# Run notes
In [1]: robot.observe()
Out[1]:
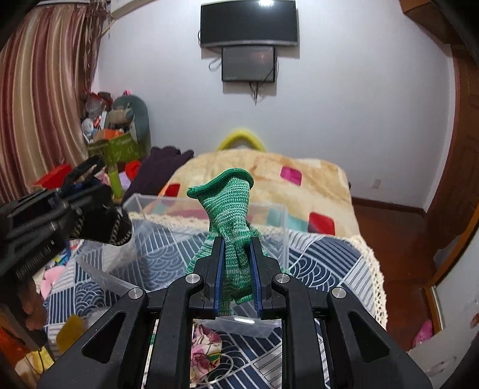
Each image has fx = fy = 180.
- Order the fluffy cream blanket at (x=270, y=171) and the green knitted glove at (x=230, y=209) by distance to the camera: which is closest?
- The green knitted glove is the nearer one.
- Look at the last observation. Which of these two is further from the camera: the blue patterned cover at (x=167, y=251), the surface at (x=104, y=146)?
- I think the surface at (x=104, y=146).
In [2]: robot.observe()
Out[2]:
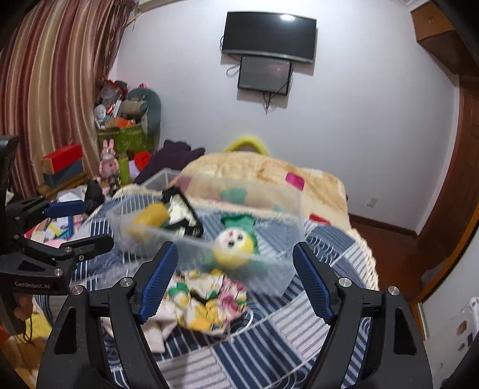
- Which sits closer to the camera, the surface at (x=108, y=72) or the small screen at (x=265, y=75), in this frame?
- Going with the small screen at (x=265, y=75).
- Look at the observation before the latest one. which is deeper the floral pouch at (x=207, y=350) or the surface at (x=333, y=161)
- The surface at (x=333, y=161), it's more distant.
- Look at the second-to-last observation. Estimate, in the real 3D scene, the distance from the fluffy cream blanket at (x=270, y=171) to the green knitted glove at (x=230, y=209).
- That's roughly 23.2 inches.
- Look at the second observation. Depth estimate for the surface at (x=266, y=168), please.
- It's about 30.3 inches away.
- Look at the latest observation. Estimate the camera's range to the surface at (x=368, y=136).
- It's about 46.8 inches away.
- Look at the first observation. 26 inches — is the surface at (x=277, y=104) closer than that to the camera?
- no
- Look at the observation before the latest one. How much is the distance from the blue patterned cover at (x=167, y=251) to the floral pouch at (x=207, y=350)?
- Roughly 7.1 inches in a straight line.
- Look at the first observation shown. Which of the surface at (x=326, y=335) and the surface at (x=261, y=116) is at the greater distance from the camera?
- The surface at (x=261, y=116) is the farther one.
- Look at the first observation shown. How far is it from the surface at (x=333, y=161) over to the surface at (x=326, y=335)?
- That's roughly 62.2 inches.
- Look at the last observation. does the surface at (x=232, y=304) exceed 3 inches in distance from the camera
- yes
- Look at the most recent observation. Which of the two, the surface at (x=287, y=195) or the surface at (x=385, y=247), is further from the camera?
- The surface at (x=385, y=247), by depth.
